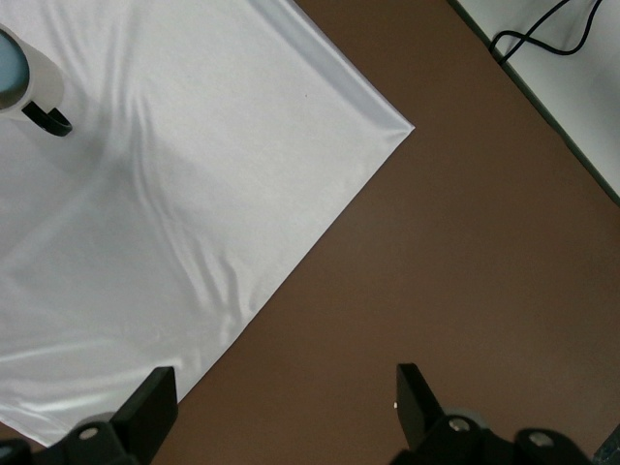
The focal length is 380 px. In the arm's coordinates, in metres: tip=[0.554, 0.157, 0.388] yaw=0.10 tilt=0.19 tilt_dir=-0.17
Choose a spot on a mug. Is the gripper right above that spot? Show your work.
Mug: at (24, 82)
Spot straight below the gripper: (252, 232)
Gap right in the picture ~ -0.228 m
Gap up in the picture ~ 0.182 m
Picture right, in the arm's axes = (cos(yaw), sin(yaw)) = (cos(0.10), sin(0.10)) = (0.995, 0.100)
Picture up, in the arm's axes = (-sin(yaw), cos(yaw)) = (-0.100, 0.995)
Move = gap right * picture right + gap up * picture up = -0.228 * (0.995, 0.100) + 0.182 * (-0.100, 0.995) = (-0.245, 0.158) m
New position = tip + move = (0.554, 0.157) + (-0.245, 0.158) = (0.309, 0.315) m
Distance to move = sqrt((-0.245)**2 + 0.158**2) = 0.292 m
Lined up (within 0.02 m)? 0.292 >= 0.02, so no
